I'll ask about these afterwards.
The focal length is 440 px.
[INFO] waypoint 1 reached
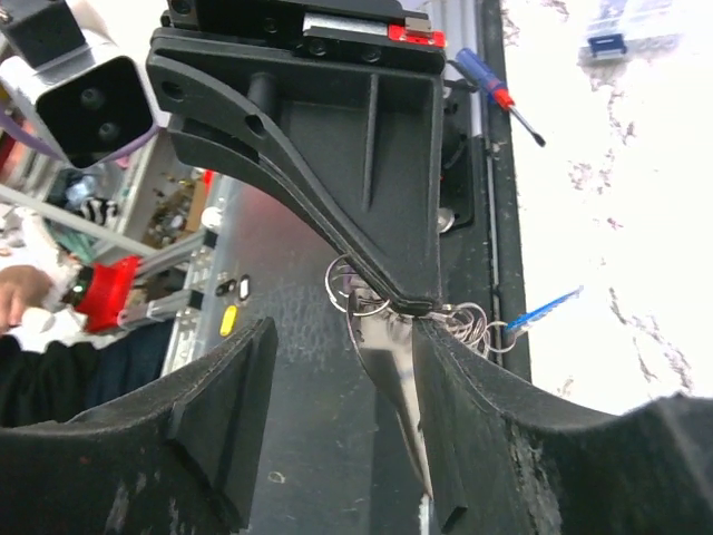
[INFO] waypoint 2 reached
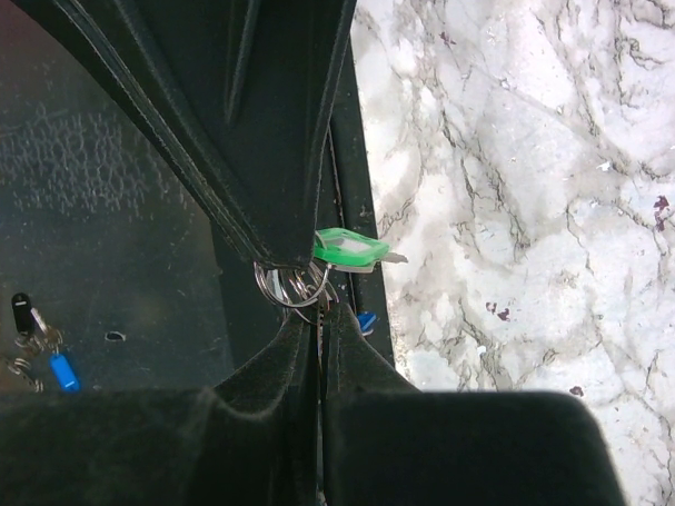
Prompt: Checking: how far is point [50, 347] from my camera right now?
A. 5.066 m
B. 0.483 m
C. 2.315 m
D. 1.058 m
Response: B

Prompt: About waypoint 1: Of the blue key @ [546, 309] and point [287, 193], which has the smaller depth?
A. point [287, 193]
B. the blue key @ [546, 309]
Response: A

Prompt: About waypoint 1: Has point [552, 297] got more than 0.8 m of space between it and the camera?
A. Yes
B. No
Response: B

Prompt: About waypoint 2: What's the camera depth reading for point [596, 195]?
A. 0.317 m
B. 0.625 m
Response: A

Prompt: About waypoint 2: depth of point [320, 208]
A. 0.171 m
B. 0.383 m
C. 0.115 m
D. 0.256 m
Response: B

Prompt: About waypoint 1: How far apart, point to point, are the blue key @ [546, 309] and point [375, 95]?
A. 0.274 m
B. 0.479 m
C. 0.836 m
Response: A

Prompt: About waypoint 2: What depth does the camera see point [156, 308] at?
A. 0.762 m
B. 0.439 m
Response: B

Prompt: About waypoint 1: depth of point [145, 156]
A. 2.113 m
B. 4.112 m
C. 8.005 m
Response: A

